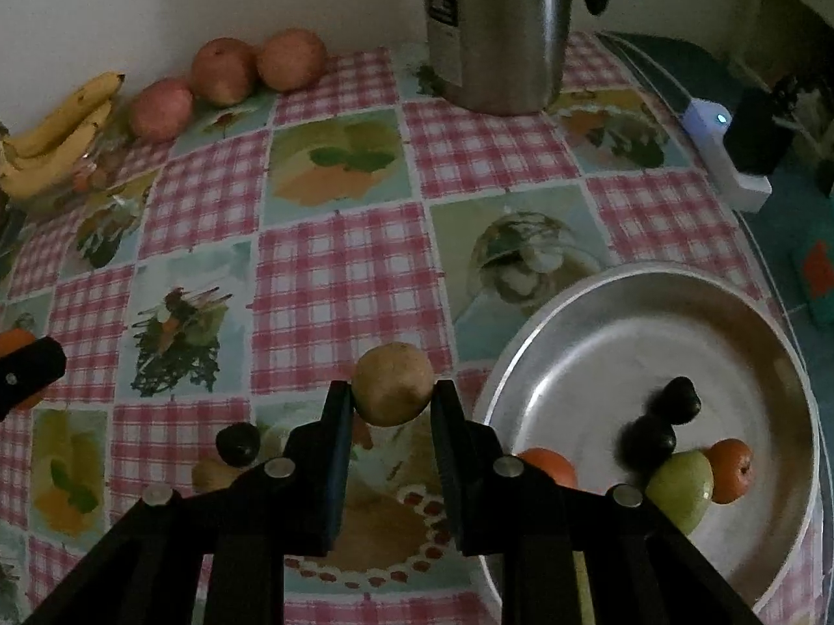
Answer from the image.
The dark blackish fruit at <239, 440> is fixed in place. Closer to the camera or farther from it: which way does the small round tan-brown fruit at <394, 378> have to go to reach it?
farther
I need the image direction: is the small round tan-brown fruit at <394, 378> up or down from the pale green round fruit at <680, 487> in this shot?
up
Does the small round tan-brown fruit at <394, 378> measure less than 1 cm in width?
no
Pick the small round tan-brown fruit at <394, 378> as your reference: is the dark blackish fruit at <239, 440> to the left or to the right in the frame?
left
In the picture, would the dark blackish fruit at <239, 440> be moved right or left to get to the pale green round fruit at <680, 487>?
right
Is the dark blackish fruit at <239, 440> supposed to come closer to the camera or go farther from the camera to get to the pale green round fruit at <680, 487>?
closer
